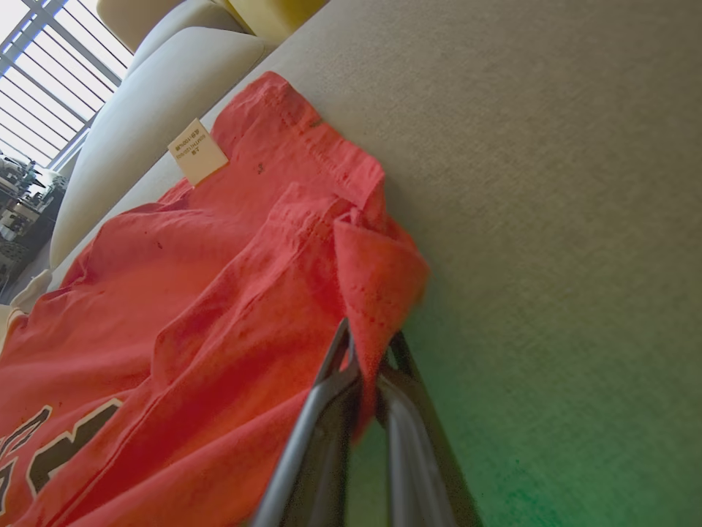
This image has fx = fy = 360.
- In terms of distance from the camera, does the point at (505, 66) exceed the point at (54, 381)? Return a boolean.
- false
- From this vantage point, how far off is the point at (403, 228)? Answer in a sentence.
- I'd estimate 0.132 metres.
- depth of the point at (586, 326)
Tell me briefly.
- Estimated at 0.092 metres.
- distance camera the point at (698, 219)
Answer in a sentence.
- I'd say 0.088 metres.
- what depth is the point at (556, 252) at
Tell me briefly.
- Depth: 0.102 metres.
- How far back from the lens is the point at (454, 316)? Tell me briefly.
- About 0.110 metres from the camera.
